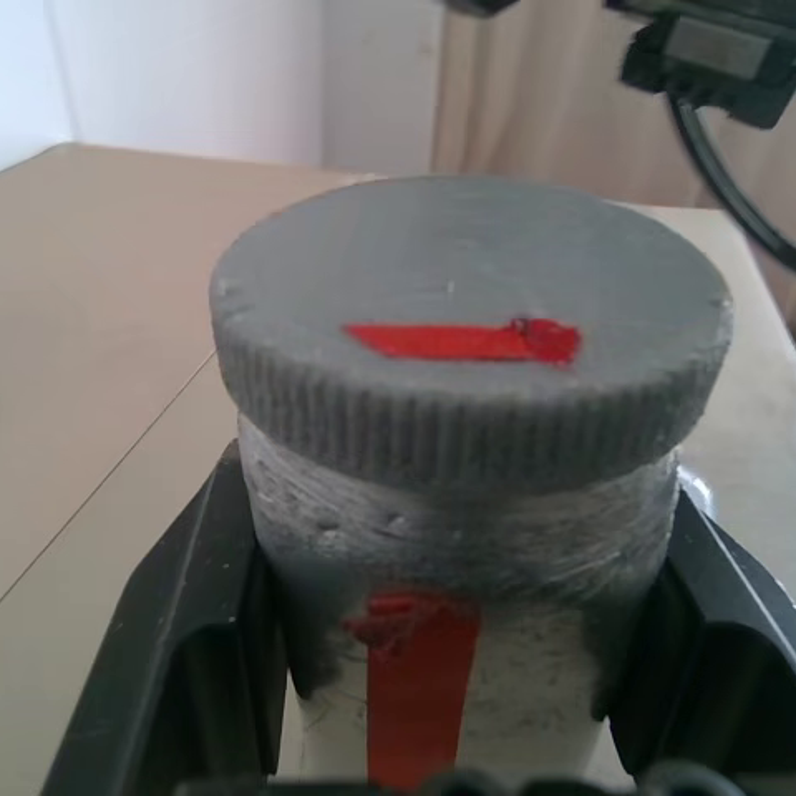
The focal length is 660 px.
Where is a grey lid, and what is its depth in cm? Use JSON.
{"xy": [289, 261], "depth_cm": 6.3}
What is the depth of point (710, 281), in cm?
6.1
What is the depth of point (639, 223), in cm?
6.9
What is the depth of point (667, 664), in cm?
6.4
